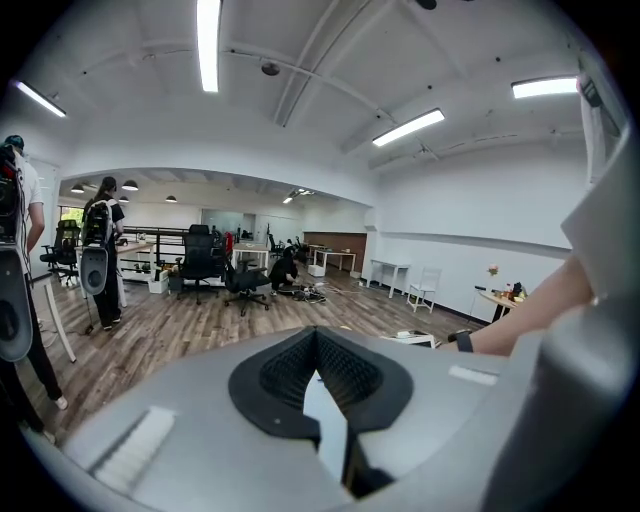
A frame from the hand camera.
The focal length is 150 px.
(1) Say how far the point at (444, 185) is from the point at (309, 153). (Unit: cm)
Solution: about 298.1 cm
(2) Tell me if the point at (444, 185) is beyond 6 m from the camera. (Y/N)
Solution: N
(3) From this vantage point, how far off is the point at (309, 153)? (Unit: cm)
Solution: about 293.9 cm
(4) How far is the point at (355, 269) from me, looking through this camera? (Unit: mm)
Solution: about 5072 mm
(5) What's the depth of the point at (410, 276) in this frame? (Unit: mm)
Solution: about 3278 mm
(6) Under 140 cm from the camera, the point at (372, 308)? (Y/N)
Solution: N
